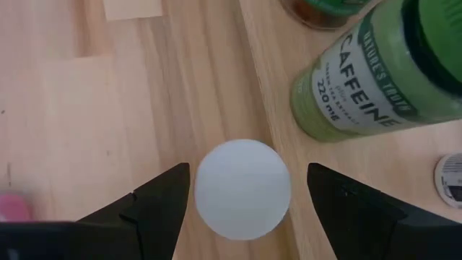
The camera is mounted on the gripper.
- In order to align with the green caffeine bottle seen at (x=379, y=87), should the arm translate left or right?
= right
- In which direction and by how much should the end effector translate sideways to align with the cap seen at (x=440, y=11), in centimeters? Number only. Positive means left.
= -4.1
